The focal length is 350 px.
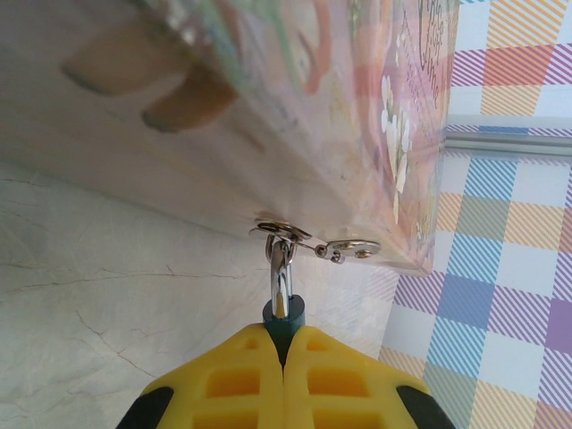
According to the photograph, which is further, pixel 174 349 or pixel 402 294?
pixel 402 294

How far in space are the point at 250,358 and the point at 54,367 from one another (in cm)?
9.4

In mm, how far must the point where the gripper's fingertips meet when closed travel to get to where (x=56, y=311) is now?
85

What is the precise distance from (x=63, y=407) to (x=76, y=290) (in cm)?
4.6

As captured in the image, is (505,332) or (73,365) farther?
(505,332)

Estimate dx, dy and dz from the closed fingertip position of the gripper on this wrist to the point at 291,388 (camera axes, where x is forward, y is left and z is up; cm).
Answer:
(-3.1, -0.1, 0.4)

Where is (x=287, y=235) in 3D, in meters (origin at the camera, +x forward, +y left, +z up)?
(0.099, -0.002, -0.006)

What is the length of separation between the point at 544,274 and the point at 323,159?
30.07 inches

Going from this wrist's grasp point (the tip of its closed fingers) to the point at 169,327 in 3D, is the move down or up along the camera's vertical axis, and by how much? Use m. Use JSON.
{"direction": "down", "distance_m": 0.019}

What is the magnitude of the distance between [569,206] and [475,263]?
0.664 ft

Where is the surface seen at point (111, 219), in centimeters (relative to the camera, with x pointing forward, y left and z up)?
(13.4, 6.5, -0.1)

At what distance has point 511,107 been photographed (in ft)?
2.143

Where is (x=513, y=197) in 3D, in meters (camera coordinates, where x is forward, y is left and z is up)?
(0.713, -0.477, 0.036)

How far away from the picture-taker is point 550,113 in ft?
2.109

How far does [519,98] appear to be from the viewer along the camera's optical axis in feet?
2.054

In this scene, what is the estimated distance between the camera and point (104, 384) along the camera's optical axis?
5.65 inches

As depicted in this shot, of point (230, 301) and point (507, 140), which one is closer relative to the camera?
point (230, 301)

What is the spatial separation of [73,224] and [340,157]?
0.100 meters

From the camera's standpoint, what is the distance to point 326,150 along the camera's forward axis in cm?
6.4

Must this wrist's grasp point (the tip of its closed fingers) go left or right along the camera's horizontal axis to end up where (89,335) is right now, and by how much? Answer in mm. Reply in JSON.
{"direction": "left", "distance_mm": 75}

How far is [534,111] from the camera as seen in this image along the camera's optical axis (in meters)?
0.646

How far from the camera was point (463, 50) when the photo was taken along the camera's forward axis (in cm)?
56.0

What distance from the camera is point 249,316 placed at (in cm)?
23.2

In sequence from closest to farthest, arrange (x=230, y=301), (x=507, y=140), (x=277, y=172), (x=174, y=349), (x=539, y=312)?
1. (x=277, y=172)
2. (x=174, y=349)
3. (x=230, y=301)
4. (x=539, y=312)
5. (x=507, y=140)

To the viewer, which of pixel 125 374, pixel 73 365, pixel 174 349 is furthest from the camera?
pixel 174 349

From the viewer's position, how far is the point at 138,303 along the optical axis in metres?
0.152

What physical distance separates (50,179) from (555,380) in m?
0.771
